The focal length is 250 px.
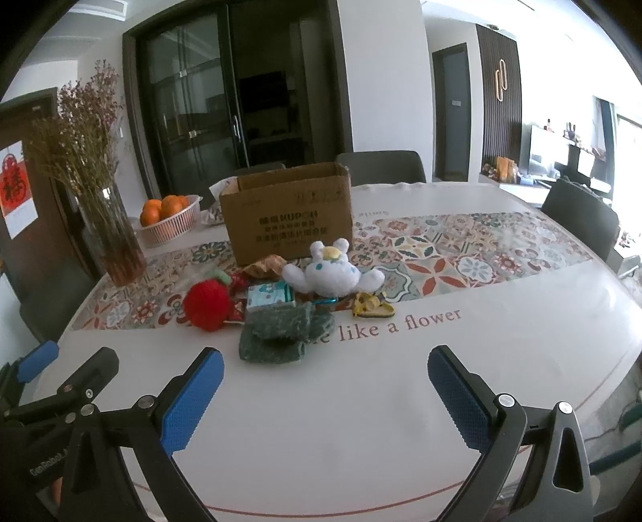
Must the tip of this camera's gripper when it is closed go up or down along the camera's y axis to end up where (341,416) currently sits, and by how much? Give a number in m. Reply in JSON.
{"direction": "down", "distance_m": 0.111}

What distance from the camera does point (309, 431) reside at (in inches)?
8.69

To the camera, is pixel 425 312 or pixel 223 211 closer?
pixel 425 312

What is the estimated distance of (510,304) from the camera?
31.9cm

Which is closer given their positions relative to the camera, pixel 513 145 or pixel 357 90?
pixel 357 90

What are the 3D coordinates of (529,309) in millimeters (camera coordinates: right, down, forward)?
(338, 54, 302)

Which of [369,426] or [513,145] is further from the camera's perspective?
[513,145]

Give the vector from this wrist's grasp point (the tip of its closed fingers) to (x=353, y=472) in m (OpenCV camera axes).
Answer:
(0.026, 0.150, 0.052)

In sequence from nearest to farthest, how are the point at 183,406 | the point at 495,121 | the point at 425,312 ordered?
the point at 183,406, the point at 425,312, the point at 495,121

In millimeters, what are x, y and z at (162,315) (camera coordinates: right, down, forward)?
(-300, 72, 382)

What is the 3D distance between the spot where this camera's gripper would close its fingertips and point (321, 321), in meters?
0.166

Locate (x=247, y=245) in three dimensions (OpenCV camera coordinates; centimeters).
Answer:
(-14.5, -5.8, 44.7)

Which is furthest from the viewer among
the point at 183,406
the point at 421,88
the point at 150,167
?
the point at 150,167

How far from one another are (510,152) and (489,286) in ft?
10.091

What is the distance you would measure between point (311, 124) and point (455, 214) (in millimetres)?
1399

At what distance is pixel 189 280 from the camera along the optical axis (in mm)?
464

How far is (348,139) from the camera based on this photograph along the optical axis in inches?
56.48

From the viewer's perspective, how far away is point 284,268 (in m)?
0.366

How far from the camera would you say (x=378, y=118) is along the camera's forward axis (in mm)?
1353

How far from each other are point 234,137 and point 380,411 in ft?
5.780

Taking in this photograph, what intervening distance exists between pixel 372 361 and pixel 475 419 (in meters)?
0.228

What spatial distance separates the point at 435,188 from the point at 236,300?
756 millimetres

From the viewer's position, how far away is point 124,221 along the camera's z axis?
45.5cm

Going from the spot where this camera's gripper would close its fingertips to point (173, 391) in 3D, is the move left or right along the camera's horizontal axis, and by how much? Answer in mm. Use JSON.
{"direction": "left", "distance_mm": 55}

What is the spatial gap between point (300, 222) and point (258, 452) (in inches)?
14.12

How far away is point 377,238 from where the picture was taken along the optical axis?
514 mm

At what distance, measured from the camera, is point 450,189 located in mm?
765
